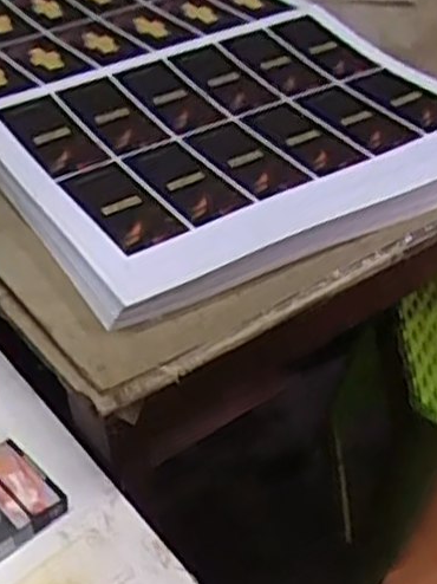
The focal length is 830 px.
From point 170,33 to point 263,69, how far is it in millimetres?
90

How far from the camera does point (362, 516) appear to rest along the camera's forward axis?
43.20 inches

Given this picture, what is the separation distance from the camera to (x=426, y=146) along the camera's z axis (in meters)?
0.600

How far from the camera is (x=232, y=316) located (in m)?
0.506

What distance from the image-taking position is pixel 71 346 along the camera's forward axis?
475mm

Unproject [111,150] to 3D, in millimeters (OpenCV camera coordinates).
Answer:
(-74, -96, 589)

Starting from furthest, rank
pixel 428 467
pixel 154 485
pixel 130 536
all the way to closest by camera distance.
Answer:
1. pixel 154 485
2. pixel 428 467
3. pixel 130 536

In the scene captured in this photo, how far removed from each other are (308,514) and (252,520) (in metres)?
0.093

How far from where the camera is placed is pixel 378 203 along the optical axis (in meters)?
0.550

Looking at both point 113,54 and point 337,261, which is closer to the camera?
point 337,261

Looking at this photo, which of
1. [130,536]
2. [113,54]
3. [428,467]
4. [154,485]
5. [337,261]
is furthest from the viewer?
[154,485]

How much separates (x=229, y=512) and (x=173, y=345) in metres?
0.922

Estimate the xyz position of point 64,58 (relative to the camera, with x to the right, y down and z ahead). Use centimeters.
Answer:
(-12.2, -18.2, 68.1)

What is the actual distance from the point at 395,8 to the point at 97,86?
313 millimetres

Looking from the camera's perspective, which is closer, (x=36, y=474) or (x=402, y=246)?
(x=36, y=474)

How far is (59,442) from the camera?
0.543 meters

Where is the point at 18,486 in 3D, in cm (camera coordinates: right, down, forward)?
(-12.0, 11.6, 48.7)

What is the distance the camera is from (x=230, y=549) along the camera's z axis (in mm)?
1323

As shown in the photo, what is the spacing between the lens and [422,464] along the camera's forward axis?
1100 mm

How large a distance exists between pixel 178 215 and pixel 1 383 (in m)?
0.177

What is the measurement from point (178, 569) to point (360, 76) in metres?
0.413

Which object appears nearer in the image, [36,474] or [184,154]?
[36,474]

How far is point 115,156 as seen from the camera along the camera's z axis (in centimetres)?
58.4
